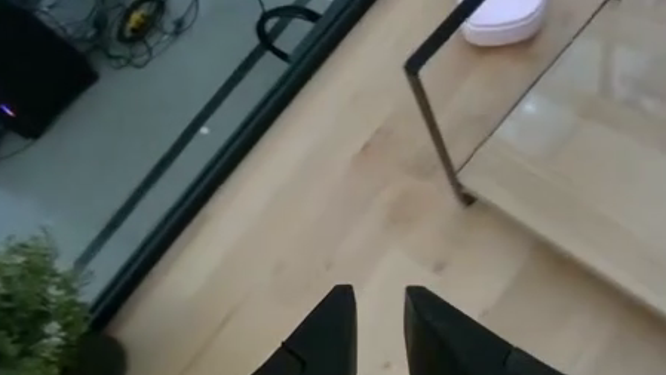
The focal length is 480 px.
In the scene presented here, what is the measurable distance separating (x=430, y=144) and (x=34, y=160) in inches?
91.66

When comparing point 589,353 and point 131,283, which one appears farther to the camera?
point 131,283

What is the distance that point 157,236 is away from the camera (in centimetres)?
49.7

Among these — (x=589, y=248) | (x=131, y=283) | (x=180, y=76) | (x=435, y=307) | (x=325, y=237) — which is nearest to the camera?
(x=435, y=307)

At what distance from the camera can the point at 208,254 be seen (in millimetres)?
481

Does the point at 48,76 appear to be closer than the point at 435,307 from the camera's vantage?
No

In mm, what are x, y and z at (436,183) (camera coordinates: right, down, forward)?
(91, -3, 421)

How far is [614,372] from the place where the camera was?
1.012 feet

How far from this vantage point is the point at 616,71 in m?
0.36

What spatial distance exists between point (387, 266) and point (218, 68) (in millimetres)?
1759

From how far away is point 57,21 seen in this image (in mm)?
2561

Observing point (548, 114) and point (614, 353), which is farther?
point (548, 114)

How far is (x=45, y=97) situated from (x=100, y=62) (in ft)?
0.99

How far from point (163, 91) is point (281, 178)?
176.8 cm

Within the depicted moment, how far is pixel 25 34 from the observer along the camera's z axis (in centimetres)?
207.7

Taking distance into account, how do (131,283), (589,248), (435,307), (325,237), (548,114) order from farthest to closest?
(131,283) → (325,237) → (548,114) → (589,248) → (435,307)

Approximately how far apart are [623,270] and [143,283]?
0.43 m

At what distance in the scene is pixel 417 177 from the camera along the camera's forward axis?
43.1 cm

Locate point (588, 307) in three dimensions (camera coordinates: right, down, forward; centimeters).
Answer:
(18.0, 8.5, 33.2)

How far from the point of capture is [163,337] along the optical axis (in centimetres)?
45.6

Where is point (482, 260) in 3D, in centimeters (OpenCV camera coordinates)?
(11.8, 5.7, 37.5)

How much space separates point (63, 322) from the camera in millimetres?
354

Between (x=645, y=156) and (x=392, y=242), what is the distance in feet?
0.64
